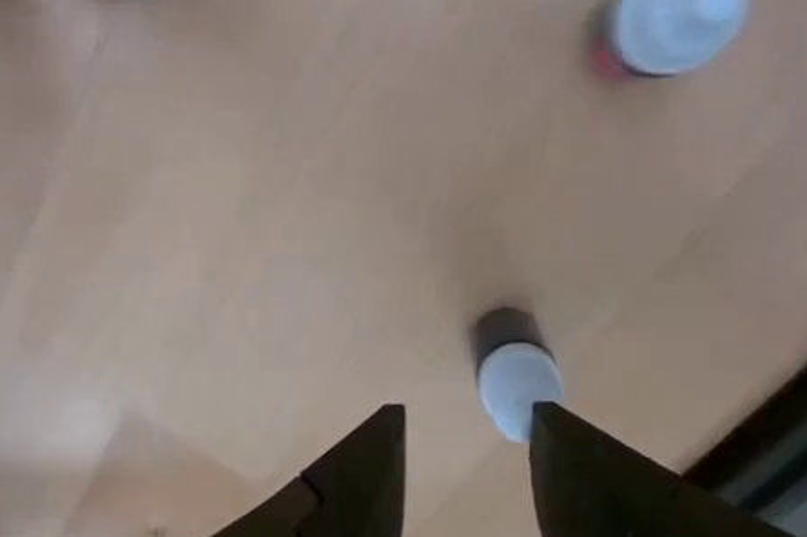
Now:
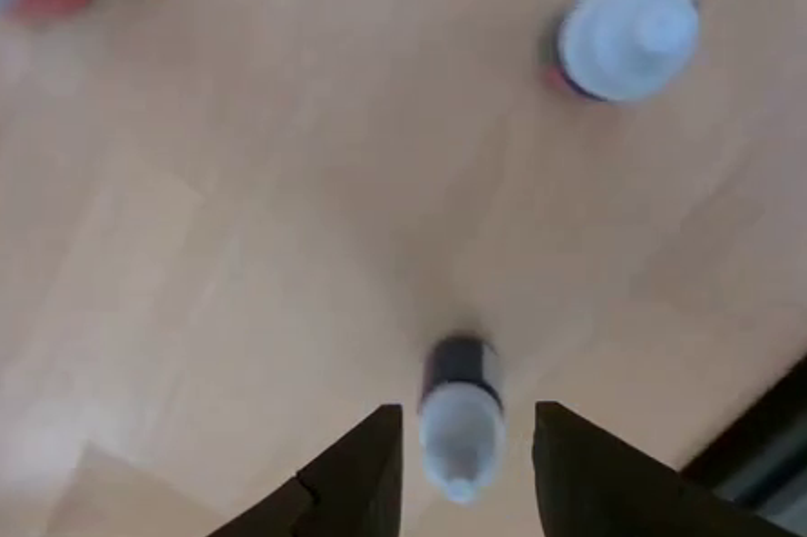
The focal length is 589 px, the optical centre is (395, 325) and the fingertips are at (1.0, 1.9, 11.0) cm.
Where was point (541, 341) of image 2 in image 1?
[580, 317]
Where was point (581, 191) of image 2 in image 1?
[621, 171]
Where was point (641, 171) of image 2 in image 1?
[677, 154]
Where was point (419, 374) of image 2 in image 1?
[465, 343]
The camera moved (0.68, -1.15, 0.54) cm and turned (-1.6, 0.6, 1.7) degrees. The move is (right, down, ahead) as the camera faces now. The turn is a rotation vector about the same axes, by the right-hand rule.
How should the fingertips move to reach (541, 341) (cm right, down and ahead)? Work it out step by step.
In image 1: (580, 317)
Lens distortion: small
Corrected for the turn = (580, 317) rotated by (1.6, -0.6, -1.7) degrees = (573, 295)
Parallax in y = 295 − 341 = -46 px
Pixels from centre = 295 − 325 = -30 px
Depth = (focal length × move down − pixels from centre × move ahead) / parallax = (589 × (-1.15) − (-30) × 0.54) / (-46) = (-677.35 − (-16.2)) / (-46) = -661.15 / (-46) = 14.4 cm
Right of the camera = (x − centre x) × depth / focal length = (541 − 395) × 14.4 / 589 = 3.6 cm
Down from the camera = (y − centre y) × depth / focal length = (341 − 325) × 14.4 / 589 = 0.4 cm
Offset = (right, down, depth) − fingertips = (3.6, 0.4, 14.4) − (1.0, 1.9, 11.0) = (2.6, -1.5, 3.4) cm
Would closing now pinch that exact spot? no
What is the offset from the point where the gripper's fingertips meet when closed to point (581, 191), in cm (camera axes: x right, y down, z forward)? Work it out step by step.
In image 1: (621, 171)
Lens distortion: small
Corrected for the turn = (621, 171) rotated by (1.6, -0.6, -1.7) degrees = (611, 147)
Parallax in y = 147 − 191 = -44 px
Pixels from centre = 147 − 325 = -178 px
Depth = (focal length × move down − pixels from centre × move ahead) / parallax = (589 × (-1.15) − (-178) × 0.54) / (-44) = (-677.35 − (-96.12)) / (-44) = -581.23 / (-44) = 13.2 cm
Right of the camera = (x − centre x) × depth / focal length = (581 − 395) × 13.2 / 589 = 4.2 cm
Down from the camera = (y − centre y) × depth / focal length = (191 − 325) × 13.2 / 589 = -3.0 cm
Offset = (right, down, depth) − fingertips = (4.2, -3.0, 13.2) − (1.0, 1.9, 11.0) = (3.2, -4.9, 2.2) cm
Would closing now pinch that exact spot? no
